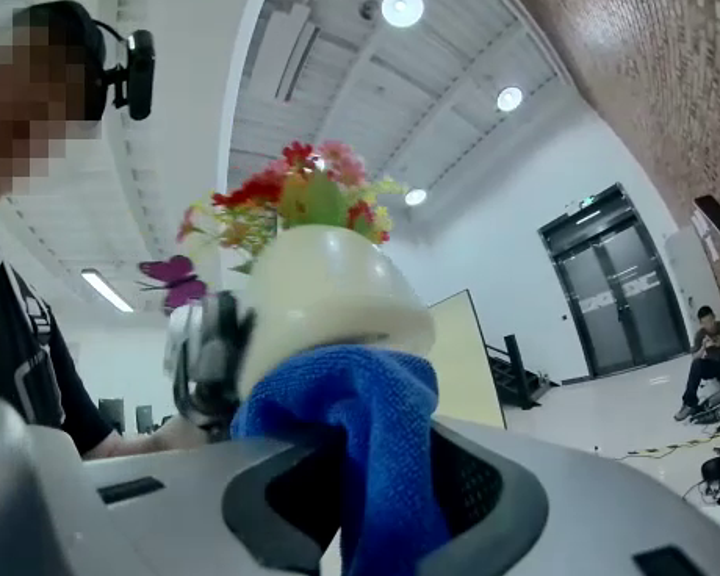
measured distance the surface at (x=586, y=351) to the surface at (x=543, y=263) (m):
1.99
dist the surface at (x=595, y=251) to the surface at (x=558, y=403) (m):
2.96
depth of the surface at (x=558, y=403) (m):
2.75
the surface at (x=532, y=338) camera distance (m):
4.16
estimated depth of the surface at (x=543, y=263) (m):
4.05
the surface at (x=324, y=130) observed depth (m):
4.44
sensor-to-surface at (x=572, y=190) distance (m):
3.48
